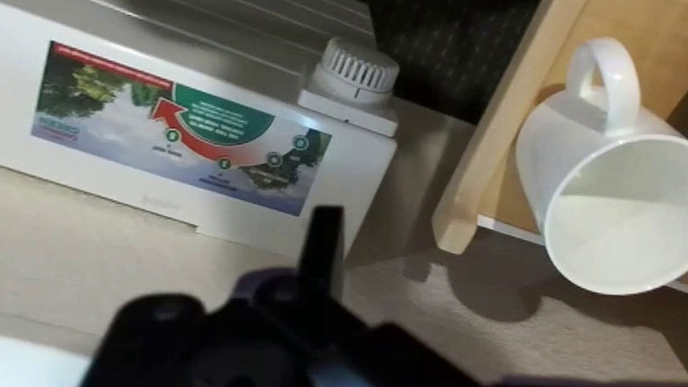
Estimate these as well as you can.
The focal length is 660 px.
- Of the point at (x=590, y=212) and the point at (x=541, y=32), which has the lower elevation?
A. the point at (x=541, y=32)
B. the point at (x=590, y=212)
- A
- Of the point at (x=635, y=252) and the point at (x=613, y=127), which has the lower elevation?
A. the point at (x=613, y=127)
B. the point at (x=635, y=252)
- B
